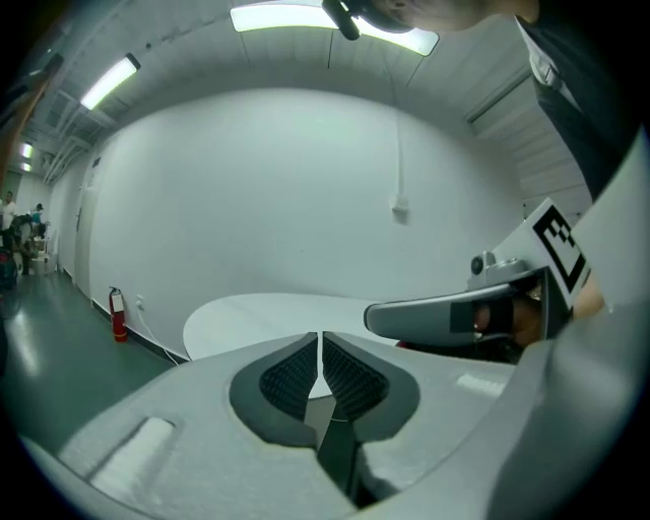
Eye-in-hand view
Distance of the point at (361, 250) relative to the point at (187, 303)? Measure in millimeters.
1137 millimeters
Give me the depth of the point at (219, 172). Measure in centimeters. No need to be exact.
76 centimeters
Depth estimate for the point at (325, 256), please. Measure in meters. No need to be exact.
0.81 meters
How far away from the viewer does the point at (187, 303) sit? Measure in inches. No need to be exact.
30 inches
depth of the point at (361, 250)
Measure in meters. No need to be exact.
0.83 meters
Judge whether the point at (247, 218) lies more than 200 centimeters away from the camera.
nope
